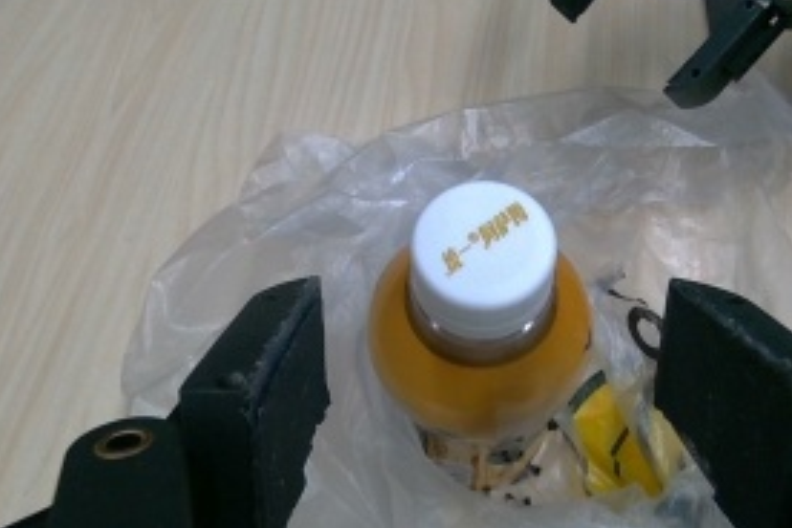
- Identify the smaller object in real life: the white cap located at (483, 248) or the bottle.
- The white cap
- Would a person carrying the white cap located at (483, 248) over to the plastic bag located at (652, 176) have to move it toward the right or the left side of the photo?
- Right
- To bring the bottle to the plastic bag located at (652, 176), should the robot move it toward the left or the right side of the image?
- Right
- Which direction on screen, down or up, brings the bottle to the plastic bag located at (652, 176)?
- Up
- What is the depth of the plastic bag located at (652, 176) relative to the white cap located at (483, 248), as seen from the camera: closer or farther?
- Farther
- to bring the plastic bag located at (652, 176) to the bottle, closer to camera or farther from camera?
- Closer
